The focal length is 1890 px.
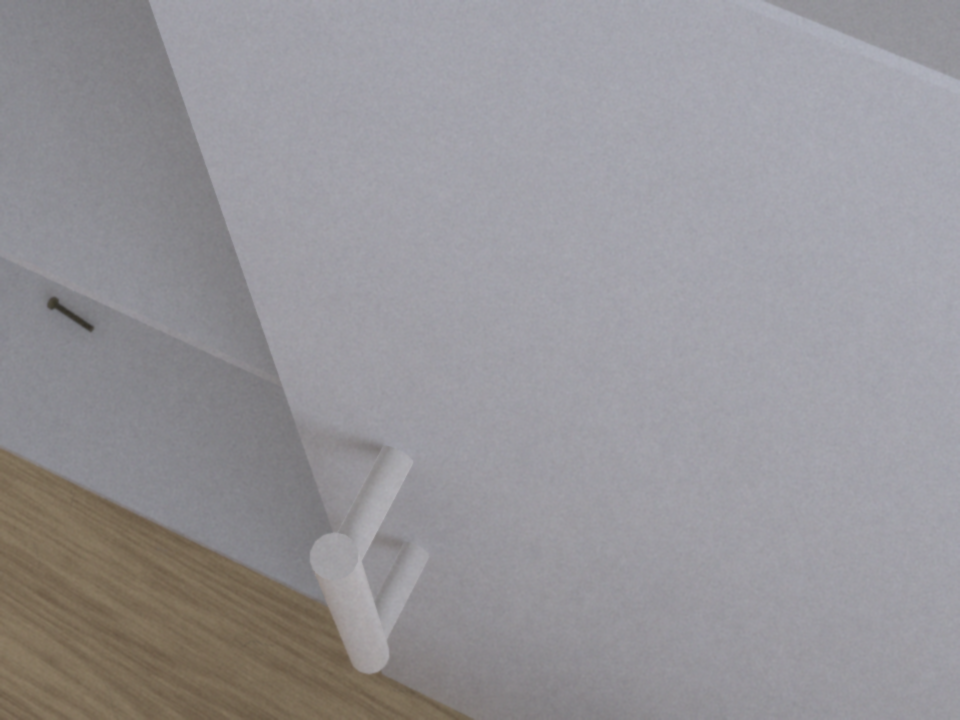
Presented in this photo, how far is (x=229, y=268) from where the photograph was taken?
1.639 ft

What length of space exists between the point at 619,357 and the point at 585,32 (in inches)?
3.91

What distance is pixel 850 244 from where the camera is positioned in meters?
0.244

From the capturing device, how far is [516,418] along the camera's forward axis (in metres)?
0.374

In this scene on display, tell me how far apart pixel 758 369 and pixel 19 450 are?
1.757ft

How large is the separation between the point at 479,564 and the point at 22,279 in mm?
370

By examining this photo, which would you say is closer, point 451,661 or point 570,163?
point 570,163

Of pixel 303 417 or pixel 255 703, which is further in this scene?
pixel 255 703

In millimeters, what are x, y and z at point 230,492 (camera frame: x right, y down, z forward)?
(-101, 54, 768)

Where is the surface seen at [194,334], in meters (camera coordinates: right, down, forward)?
(-0.074, -0.007, 0.493)

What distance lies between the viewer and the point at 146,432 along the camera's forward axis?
0.778m

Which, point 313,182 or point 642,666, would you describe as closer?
point 313,182

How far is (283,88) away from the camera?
28.4 centimetres

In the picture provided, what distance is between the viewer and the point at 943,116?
8.17 inches

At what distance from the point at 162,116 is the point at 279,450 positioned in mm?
278

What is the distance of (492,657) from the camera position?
60.7 centimetres

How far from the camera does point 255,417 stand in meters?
0.779
